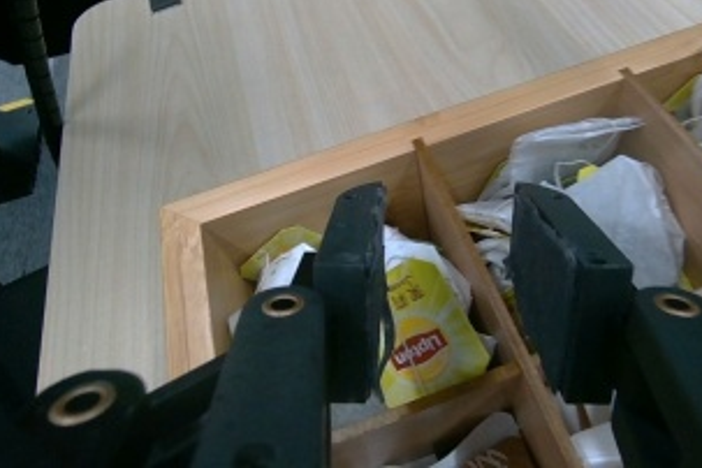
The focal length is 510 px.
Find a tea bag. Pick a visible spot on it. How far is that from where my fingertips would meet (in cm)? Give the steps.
Where the fingertips would meet: pixel (444, 218), depth ≈ 11.2 cm
Tea bag: pixel (619, 195), depth ≈ 13.8 cm
Ahead = object depth − fingertip depth = 13.8 − 11.2 = 2.6 cm
Right of the fingertips ≈ 5.0 cm
Down from the fingertips ≈ -0.5 cm
Total distance = √(ahead² + right² + down²) = √(2.6² + 5.0² + (-0.5)²) = 5.7 cm
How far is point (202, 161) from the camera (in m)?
0.260
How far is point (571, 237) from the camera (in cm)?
7.7
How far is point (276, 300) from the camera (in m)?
0.070
